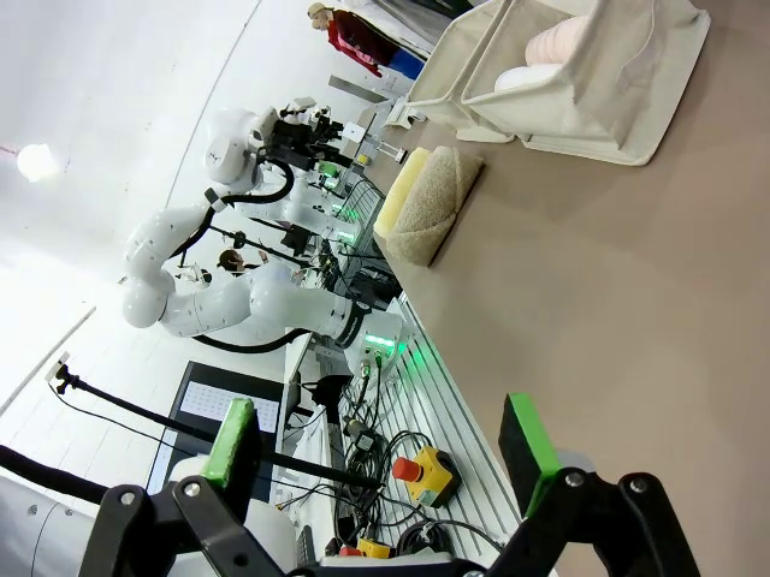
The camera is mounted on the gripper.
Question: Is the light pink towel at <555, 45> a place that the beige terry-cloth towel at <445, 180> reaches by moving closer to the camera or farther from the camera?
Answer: closer

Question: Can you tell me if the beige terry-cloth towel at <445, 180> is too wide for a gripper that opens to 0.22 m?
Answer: no

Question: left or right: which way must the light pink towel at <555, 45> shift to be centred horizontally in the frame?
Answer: left

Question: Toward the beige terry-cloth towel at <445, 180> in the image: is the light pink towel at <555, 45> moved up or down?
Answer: down

